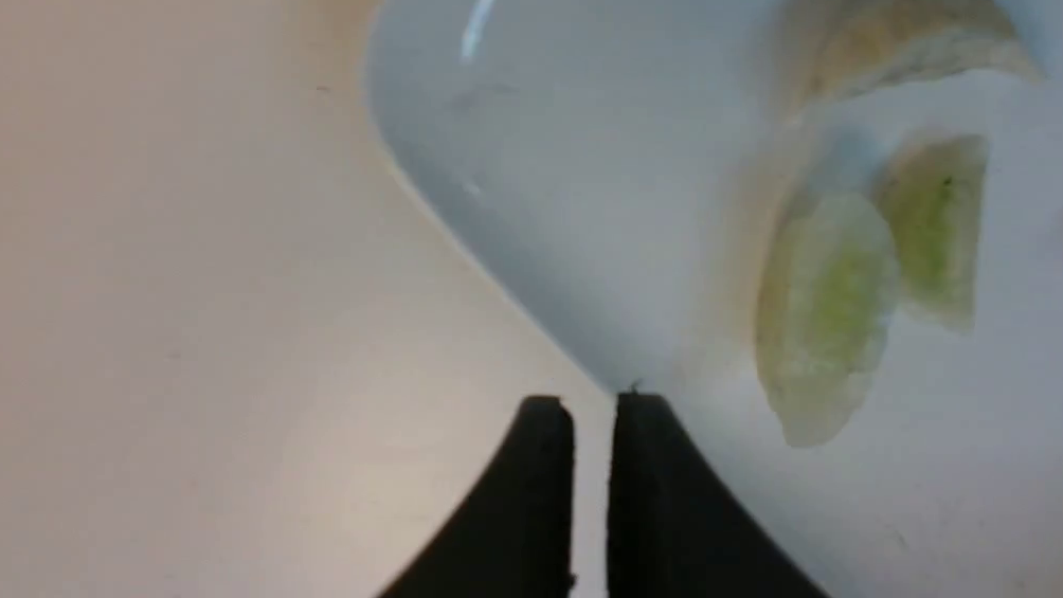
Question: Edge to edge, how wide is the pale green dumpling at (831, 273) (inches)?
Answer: Maybe 1.4 in.

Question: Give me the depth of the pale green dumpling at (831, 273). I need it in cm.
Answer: 23.5 cm.

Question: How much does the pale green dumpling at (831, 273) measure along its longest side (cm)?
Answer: Probably 6.7 cm.

